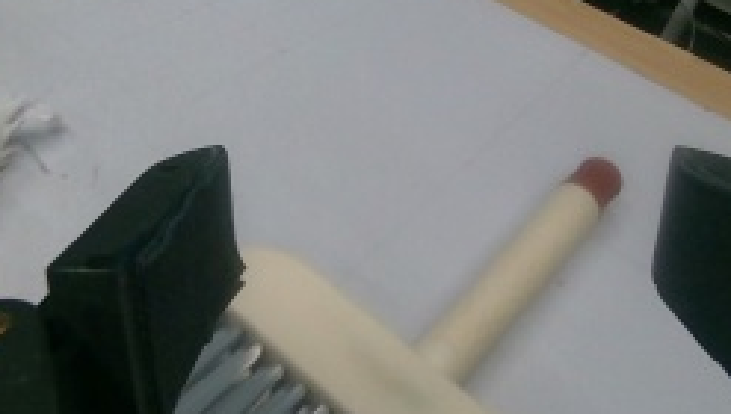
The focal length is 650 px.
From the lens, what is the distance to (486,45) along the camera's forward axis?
383 mm

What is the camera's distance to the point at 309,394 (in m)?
0.20

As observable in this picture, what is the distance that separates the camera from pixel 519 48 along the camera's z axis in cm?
38.4

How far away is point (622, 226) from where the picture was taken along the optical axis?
0.29 m

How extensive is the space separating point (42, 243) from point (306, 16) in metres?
0.20

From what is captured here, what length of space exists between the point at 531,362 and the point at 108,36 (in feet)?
0.85

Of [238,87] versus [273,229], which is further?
[238,87]

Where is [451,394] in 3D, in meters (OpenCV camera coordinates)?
(0.027, 0.057, 0.199)

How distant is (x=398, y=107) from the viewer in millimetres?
329

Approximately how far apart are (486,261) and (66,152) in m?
0.18

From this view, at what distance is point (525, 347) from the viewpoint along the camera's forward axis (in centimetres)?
24.3

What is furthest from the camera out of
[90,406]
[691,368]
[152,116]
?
[152,116]

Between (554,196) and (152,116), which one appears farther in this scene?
(152,116)

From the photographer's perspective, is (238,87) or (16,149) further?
(238,87)

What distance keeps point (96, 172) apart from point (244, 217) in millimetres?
64

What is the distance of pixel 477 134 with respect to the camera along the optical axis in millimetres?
323

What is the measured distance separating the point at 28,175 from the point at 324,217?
0.12 m

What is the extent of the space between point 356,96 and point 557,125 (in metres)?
0.11

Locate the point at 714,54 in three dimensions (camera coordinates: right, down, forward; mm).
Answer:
(903, -393, 1594)

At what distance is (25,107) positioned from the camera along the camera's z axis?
0.29 meters

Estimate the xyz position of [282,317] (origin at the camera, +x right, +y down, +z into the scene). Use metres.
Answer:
(-0.026, 0.035, 0.210)

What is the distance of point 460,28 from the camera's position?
392 mm

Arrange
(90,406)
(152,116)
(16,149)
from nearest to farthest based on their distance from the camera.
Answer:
(90,406) < (16,149) < (152,116)
